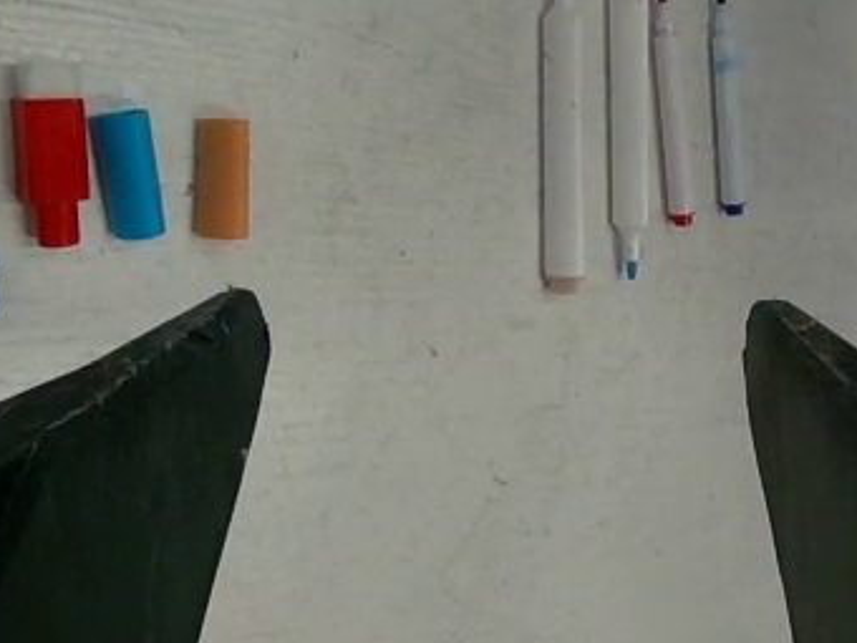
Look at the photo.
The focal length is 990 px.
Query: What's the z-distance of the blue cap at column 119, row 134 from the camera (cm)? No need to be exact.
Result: Roughly 23cm from the viewpoint.
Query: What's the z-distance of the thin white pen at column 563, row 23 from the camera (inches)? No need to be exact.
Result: Around 13in.
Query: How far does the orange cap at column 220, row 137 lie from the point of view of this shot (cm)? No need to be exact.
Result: It's roughly 25cm from the lens.
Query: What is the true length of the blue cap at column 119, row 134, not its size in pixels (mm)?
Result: That's around 30mm.
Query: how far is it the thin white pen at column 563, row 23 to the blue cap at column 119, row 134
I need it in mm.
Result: Somewhere around 147mm.
